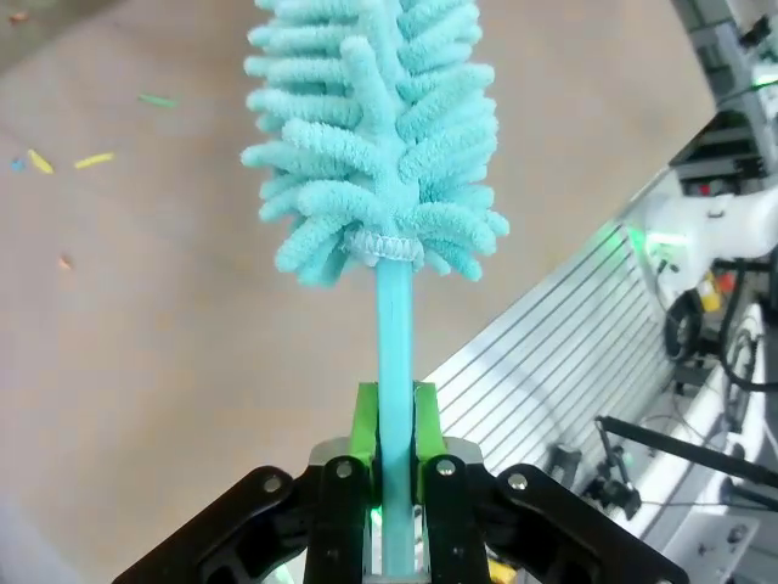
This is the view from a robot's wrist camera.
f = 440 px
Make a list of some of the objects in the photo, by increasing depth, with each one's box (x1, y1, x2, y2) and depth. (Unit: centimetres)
1. green plastic strip: [349, 382, 378, 470], 11.8 cm
2. green plastic strip: [416, 382, 447, 501], 12.1 cm
3. yellow plastic piece: [28, 150, 53, 174], 25.4 cm
4. yellow plastic piece: [74, 152, 114, 169], 27.5 cm
5. green plastic strip: [137, 94, 179, 108], 29.4 cm
6. yellow plastic piece: [698, 271, 722, 313], 77.5 cm

